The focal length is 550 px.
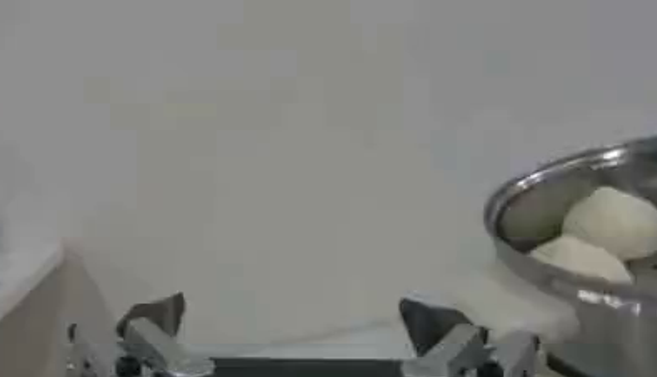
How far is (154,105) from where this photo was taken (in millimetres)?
672

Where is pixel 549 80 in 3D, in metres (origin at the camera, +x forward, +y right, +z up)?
(0.694, 0.265, 0.131)

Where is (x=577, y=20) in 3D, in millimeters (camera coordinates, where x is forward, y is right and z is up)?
(677, 291, 198)

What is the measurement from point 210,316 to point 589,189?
0.483 m

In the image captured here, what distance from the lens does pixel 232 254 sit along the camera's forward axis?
2.373ft

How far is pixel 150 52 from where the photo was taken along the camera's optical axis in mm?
657

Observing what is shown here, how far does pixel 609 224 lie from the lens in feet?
1.579

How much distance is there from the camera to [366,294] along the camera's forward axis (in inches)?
29.36

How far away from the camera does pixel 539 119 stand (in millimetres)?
706

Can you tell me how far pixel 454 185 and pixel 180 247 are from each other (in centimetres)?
36.3

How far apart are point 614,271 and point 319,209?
372 mm

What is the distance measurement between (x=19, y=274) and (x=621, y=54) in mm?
758

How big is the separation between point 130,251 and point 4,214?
0.178m

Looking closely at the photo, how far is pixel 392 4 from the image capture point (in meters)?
0.661

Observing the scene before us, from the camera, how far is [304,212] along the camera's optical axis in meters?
0.716

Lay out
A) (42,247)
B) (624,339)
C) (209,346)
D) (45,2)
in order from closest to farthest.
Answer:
(624,339) → (45,2) → (42,247) → (209,346)

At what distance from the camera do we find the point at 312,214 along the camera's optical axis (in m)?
0.717

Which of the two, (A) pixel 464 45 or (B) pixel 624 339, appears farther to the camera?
(A) pixel 464 45

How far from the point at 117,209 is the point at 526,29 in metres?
0.556

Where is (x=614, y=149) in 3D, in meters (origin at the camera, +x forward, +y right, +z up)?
(0.517, 0.251, 0.035)

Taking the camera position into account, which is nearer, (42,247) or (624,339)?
(624,339)

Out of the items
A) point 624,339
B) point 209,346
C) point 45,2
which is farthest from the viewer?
point 209,346

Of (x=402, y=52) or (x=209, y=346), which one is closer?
(x=402, y=52)
